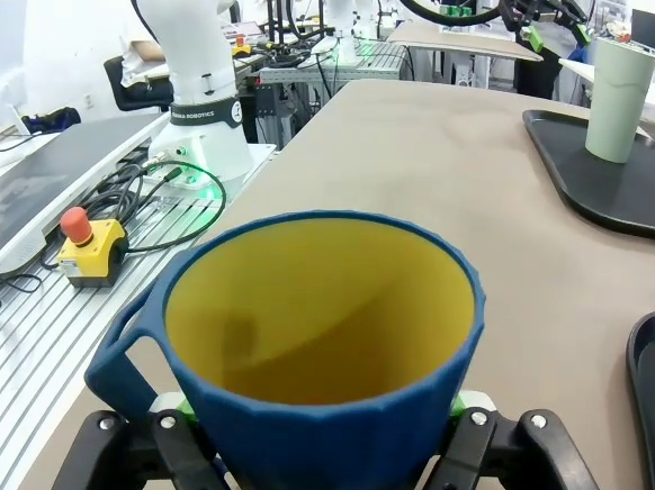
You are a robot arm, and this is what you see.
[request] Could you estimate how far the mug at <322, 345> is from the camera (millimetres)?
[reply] 132 millimetres.
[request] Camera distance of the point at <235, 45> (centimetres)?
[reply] 174.3 centimetres.
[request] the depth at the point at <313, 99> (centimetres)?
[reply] 209.8 centimetres.
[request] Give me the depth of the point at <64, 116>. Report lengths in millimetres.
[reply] 2039 millimetres.
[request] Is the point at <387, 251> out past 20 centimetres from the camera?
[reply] No.
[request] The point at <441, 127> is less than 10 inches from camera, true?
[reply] No.
